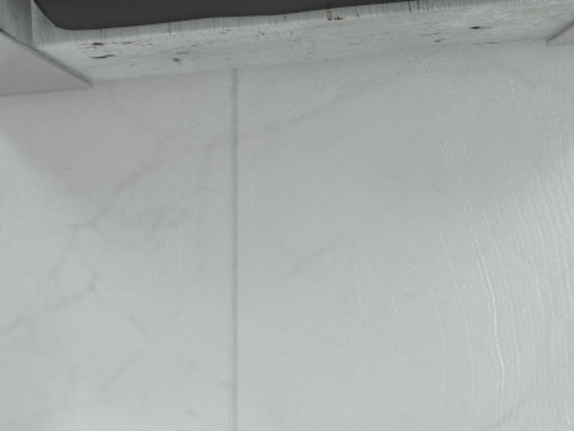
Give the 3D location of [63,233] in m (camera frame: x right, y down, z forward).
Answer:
(-0.26, 0.02, 1.34)

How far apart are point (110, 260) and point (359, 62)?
0.37m

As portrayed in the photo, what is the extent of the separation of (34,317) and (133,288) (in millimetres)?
120

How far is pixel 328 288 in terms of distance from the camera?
1332 millimetres

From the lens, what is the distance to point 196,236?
133 centimetres

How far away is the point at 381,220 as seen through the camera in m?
1.33

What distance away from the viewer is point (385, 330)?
4.37 feet

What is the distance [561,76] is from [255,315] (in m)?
0.45

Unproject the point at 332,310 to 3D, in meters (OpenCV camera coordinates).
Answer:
(0.05, 0.11, 1.33)

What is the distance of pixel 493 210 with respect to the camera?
52.3 inches

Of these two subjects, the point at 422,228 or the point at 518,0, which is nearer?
the point at 518,0

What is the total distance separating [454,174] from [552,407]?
11.5 inches

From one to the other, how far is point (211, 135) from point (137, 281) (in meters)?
0.19

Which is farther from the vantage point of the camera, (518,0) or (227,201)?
(227,201)

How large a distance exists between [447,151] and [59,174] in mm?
453

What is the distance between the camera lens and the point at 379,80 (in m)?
1.33

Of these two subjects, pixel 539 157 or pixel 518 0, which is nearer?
pixel 518 0

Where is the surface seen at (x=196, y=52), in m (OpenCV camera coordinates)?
(-0.09, -0.16, 1.14)

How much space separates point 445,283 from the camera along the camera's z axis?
4.36 ft

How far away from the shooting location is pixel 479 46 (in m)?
1.33

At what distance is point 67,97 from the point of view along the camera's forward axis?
1336 mm
